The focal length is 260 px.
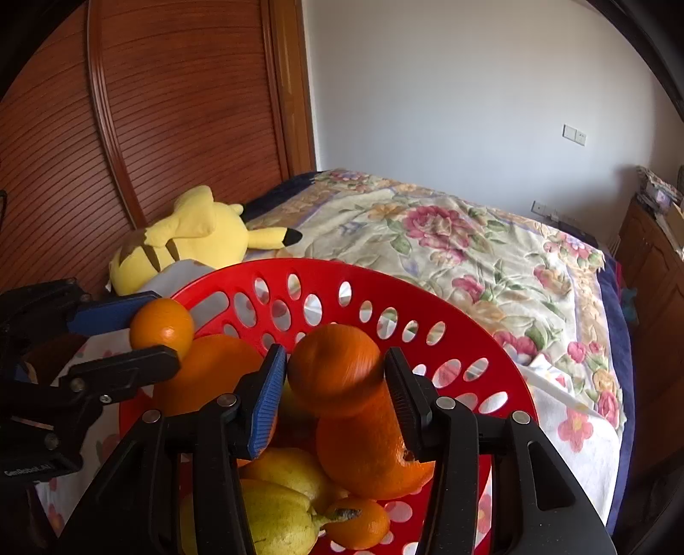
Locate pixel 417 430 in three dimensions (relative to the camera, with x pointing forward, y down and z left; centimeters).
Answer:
(6.8, 4.4, -2.5)

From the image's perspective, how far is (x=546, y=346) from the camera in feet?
1.616

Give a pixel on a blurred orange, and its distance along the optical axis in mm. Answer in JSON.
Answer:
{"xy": [334, 369], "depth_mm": 97}

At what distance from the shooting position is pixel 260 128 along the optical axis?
91.3 cm

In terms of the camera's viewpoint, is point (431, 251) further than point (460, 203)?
No

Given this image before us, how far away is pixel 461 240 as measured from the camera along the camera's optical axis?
827 mm

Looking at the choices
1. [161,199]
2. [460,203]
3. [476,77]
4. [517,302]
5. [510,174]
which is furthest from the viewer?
[510,174]

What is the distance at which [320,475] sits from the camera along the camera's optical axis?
12.1 centimetres

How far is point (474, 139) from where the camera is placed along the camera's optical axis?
4.526ft

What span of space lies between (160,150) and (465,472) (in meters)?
0.918

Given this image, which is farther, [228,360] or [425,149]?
[425,149]

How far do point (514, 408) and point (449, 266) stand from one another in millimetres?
691

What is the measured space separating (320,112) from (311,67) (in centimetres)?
40.2

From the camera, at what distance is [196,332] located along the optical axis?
0.598 feet

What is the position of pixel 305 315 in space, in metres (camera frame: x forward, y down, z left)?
(0.221, 0.028, 0.025)

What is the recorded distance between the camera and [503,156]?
133.2cm

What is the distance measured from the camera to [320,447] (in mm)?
123

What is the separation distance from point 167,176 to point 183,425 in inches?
34.00
